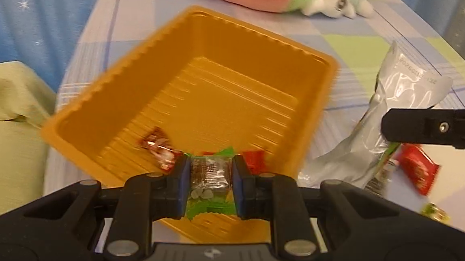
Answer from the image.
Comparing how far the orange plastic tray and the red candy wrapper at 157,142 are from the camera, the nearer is the red candy wrapper.
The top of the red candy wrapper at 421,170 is 3.0 cm above the table.
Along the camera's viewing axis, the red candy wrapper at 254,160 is 27.8 cm out.
